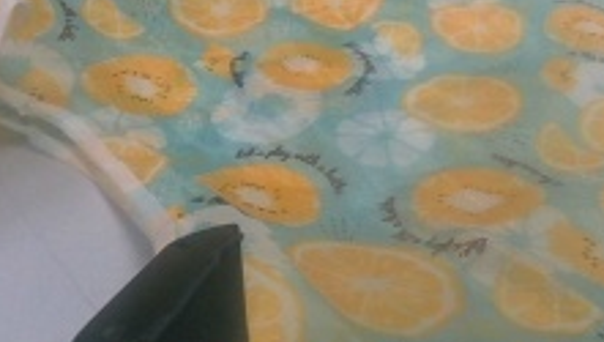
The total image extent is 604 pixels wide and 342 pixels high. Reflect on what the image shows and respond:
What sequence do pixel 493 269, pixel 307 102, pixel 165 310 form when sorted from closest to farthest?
pixel 165 310 → pixel 493 269 → pixel 307 102

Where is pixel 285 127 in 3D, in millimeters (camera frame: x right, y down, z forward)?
(-6, -18, 256)

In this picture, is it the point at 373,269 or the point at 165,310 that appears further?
the point at 373,269

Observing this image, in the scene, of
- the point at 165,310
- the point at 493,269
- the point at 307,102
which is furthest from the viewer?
the point at 307,102

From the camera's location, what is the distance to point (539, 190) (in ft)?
0.683

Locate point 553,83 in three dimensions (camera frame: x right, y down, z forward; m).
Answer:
(0.114, -0.040, 0.261)

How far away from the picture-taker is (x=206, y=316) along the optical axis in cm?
8.4

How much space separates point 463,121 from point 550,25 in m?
0.097

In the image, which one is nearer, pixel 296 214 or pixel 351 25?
pixel 296 214

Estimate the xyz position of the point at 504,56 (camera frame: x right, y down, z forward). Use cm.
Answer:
(9.8, -5.6, 28.1)

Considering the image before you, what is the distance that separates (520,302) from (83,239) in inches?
5.99

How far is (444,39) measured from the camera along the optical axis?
29.5cm

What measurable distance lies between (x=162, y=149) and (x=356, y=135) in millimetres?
78

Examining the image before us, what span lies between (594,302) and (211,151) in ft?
0.513

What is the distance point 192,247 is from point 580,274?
13.3 cm

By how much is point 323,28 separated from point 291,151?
0.094 m

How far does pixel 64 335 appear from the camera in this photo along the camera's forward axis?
0.636 feet

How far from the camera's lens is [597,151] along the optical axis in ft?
0.725

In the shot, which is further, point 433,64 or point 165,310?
point 433,64

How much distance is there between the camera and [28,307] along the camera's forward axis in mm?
202

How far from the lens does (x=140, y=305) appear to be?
77 mm

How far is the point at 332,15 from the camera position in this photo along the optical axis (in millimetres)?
319

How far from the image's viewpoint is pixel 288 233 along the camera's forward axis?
20.5 centimetres
